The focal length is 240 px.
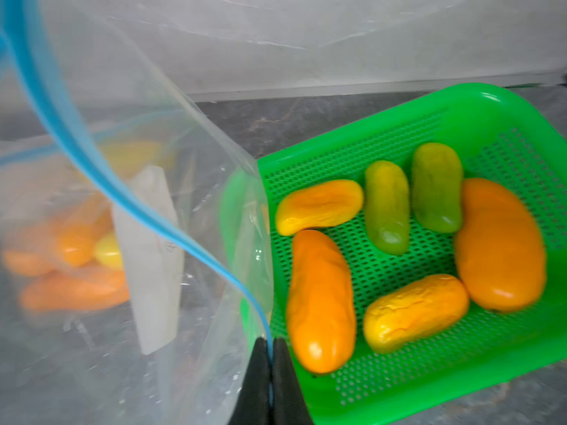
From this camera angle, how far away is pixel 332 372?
265mm

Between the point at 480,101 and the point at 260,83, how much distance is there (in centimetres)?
33.7

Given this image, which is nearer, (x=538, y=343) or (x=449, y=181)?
(x=538, y=343)

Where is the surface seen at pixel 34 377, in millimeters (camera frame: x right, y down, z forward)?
(-353, 218, 322)

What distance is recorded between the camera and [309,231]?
31.5 centimetres

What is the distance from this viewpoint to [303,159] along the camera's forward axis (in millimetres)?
296

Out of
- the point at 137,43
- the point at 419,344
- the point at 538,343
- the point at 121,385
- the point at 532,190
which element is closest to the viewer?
the point at 538,343

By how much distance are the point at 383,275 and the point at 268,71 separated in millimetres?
367

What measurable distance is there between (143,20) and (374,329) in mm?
514

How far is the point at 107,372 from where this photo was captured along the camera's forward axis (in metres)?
0.32

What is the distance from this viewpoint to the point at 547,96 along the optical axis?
1.266 ft

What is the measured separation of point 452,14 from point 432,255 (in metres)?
0.32

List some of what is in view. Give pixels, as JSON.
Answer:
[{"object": "white label", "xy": [149, 265]}]

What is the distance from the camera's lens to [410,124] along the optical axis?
29.9cm

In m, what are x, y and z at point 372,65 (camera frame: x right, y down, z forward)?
(0.151, -0.234, 0.413)

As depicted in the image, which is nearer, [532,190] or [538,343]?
[538,343]

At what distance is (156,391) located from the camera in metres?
0.31

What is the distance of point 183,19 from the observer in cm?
35.4
